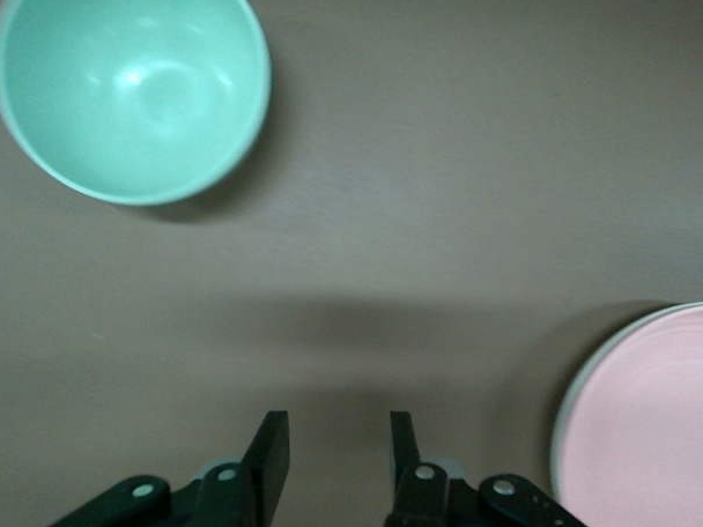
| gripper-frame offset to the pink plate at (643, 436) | Right by 19.2 cm, down by 5.9 cm, forward by 12.2 cm |
